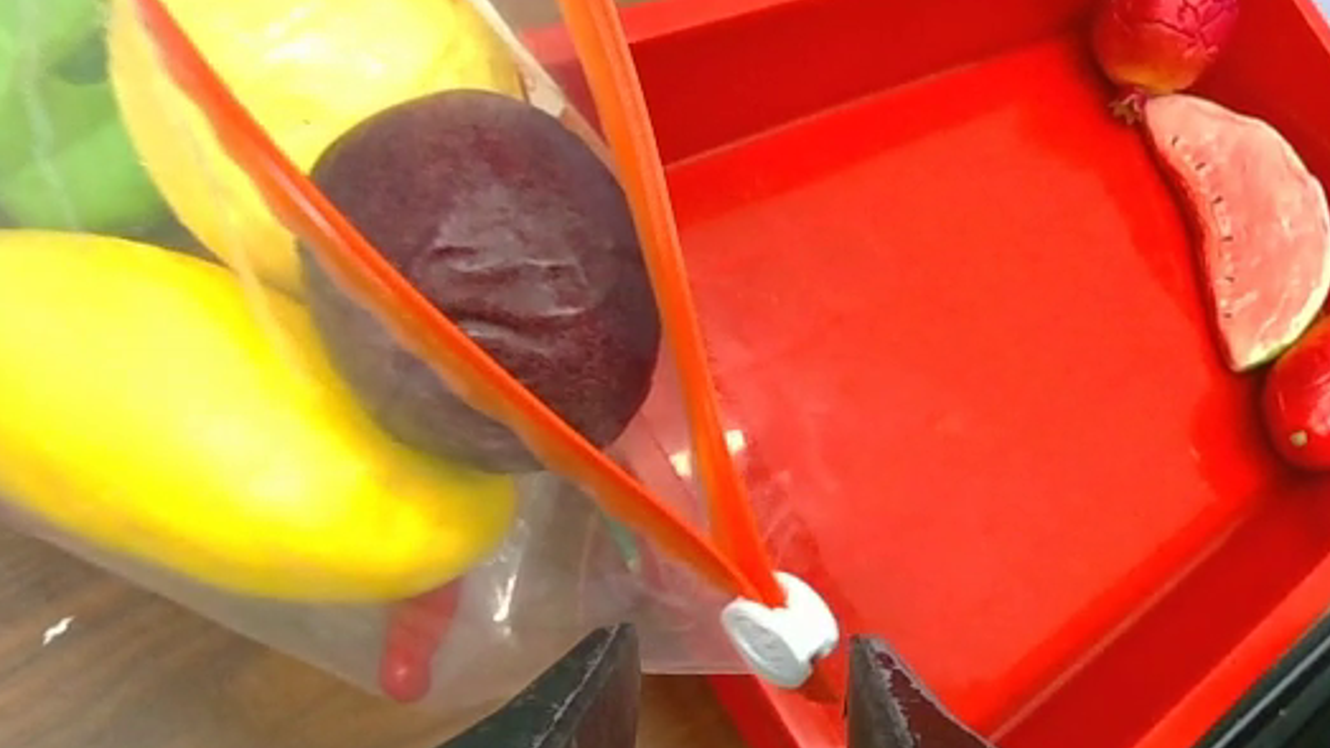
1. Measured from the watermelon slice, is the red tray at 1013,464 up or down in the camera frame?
down
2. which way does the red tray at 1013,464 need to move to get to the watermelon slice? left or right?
right
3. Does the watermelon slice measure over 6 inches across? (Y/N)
N
